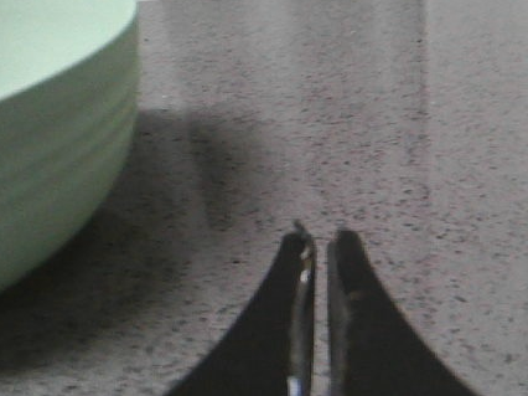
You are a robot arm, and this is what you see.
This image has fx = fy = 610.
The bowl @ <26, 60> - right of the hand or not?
No
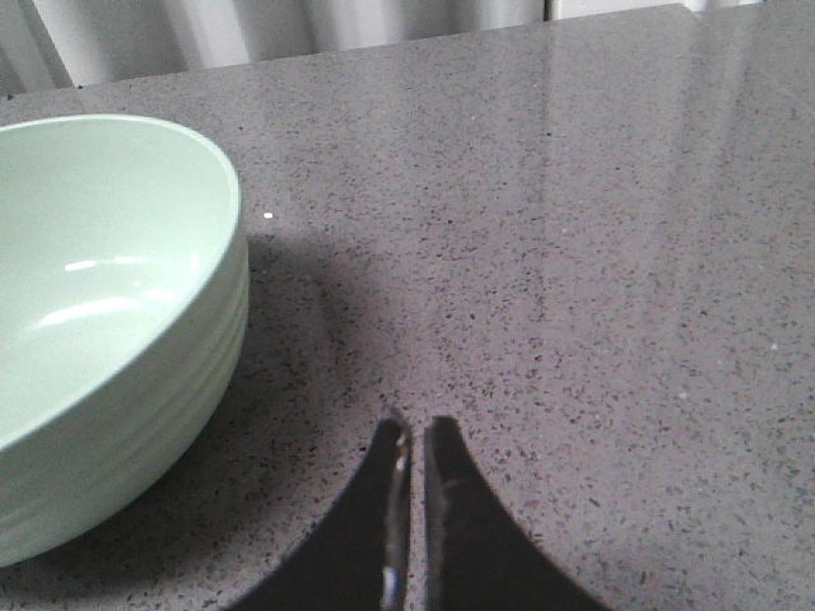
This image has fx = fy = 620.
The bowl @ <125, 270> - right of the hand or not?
No
